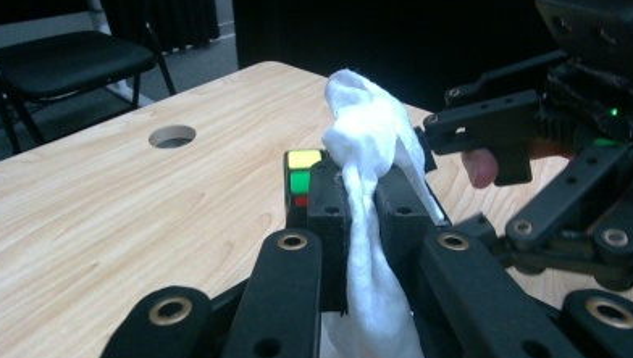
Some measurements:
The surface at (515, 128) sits 16 cm from the camera.
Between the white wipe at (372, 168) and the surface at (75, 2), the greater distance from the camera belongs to the surface at (75, 2).
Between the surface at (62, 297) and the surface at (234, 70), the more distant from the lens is the surface at (234, 70).
